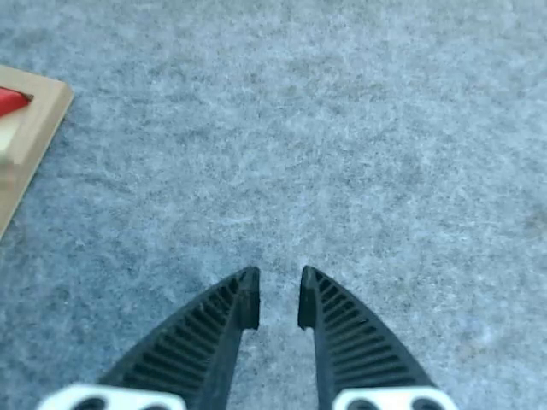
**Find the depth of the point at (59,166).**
16.7 centimeters.

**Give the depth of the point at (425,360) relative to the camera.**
14.9 centimeters.

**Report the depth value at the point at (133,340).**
14.7 centimeters.

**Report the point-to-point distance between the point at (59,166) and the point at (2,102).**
3.6 centimeters.

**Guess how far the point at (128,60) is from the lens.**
18.4 centimeters.

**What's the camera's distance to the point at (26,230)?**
15.8 centimeters.

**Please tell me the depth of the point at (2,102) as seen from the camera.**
16.4 centimeters.

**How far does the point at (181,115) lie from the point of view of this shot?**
17.6 centimeters.

